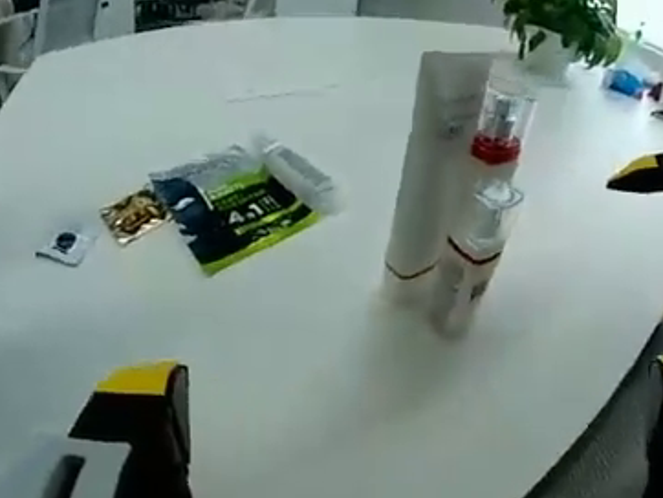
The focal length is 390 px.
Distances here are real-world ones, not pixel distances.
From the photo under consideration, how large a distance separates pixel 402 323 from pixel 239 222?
6.74 inches

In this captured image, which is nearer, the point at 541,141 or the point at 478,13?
the point at 541,141

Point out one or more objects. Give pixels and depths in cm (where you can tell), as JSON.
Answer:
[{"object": "white table", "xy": [284, 356], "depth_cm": 25.9}, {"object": "small tag", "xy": [65, 246]}, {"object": "green packet", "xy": [239, 211], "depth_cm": 36.1}, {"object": "small white pump bottle", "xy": [467, 273], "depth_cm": 22.6}, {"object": "tall white tube", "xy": [427, 173], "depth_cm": 21.3}, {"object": "potted plant", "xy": [559, 11], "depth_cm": 72.8}]

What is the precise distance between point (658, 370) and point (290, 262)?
0.276m

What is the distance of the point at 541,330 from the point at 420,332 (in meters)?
0.101

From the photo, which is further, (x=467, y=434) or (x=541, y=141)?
(x=541, y=141)

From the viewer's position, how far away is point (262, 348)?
26.2cm

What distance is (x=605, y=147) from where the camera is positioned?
1.819ft

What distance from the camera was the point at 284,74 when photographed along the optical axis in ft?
2.131

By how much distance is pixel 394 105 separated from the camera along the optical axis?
0.577 meters

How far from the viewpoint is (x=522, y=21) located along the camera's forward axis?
82.4 centimetres

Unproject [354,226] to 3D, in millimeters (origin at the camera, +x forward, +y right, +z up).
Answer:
(361, 21, 21)

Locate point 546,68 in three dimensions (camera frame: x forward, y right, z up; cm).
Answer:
(85.5, 57.7, 49.0)

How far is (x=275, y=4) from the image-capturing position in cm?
246.1

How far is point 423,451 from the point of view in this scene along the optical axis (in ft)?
0.694

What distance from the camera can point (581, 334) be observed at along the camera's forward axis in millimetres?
271

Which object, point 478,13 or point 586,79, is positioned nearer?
point 586,79

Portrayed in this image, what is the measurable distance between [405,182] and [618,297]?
0.843 feet
